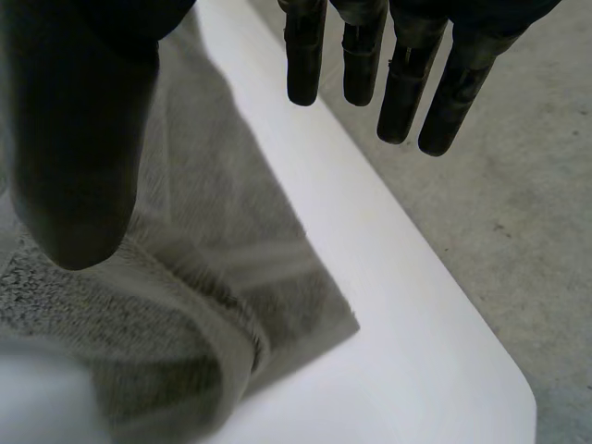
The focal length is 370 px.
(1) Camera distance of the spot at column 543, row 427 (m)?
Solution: approximately 0.562 m
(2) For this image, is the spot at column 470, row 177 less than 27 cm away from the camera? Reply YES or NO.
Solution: NO
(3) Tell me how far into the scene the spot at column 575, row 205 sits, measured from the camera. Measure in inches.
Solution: approximately 20.2 in
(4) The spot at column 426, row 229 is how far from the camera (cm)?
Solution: approximately 63.6 cm
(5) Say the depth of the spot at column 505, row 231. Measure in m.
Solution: approximately 0.567 m
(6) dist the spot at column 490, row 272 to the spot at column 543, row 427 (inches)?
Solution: approximately 9.8 in
